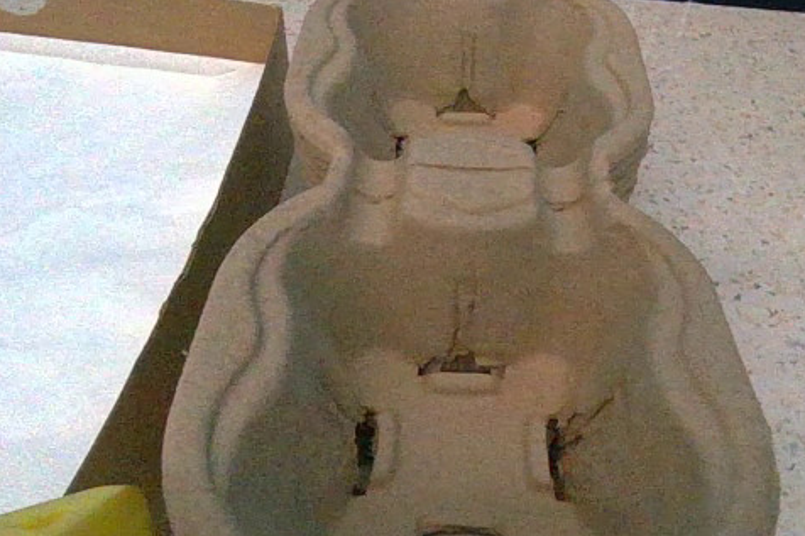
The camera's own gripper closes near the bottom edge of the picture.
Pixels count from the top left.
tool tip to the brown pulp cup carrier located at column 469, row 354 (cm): 7.4
